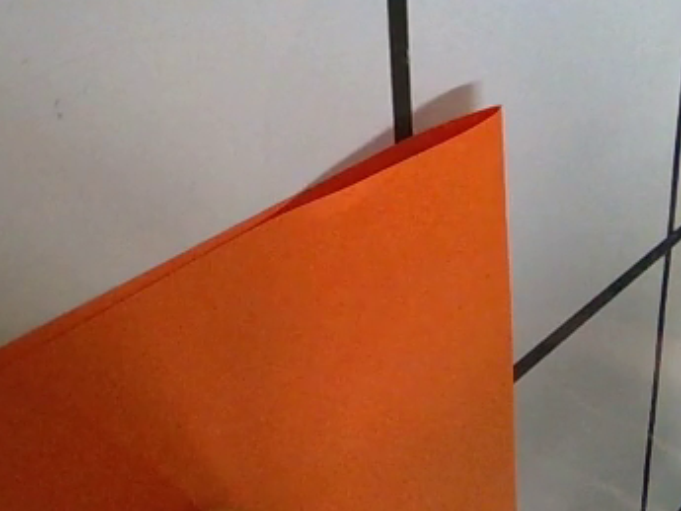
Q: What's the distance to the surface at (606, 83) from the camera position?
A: Estimated at 5.8 in.
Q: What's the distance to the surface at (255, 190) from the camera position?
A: Estimated at 3.3 in.
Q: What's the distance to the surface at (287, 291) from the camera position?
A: Estimated at 3.6 in.
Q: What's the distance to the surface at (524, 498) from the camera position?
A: Estimated at 6.3 in.
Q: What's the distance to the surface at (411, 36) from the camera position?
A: Estimated at 4.0 in.
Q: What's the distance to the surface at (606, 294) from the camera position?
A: Estimated at 6.7 in.
